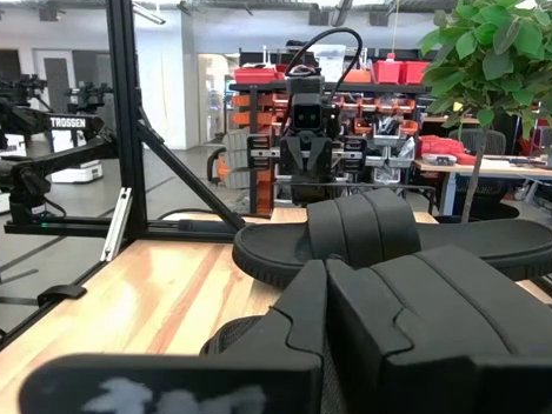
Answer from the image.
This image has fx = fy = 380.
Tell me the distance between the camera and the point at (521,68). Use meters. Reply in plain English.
I'd estimate 0.42 metres.
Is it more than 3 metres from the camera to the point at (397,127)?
no
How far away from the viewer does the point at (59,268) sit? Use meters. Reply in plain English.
Around 2.24 metres.
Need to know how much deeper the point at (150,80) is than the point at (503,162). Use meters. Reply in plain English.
2.44 metres behind.
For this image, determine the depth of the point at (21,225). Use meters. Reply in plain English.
Estimated at 0.75 metres.
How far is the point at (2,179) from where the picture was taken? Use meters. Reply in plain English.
Roughly 0.75 metres from the viewpoint.
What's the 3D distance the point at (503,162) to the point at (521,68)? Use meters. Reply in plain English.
Approximately 2.00 metres.
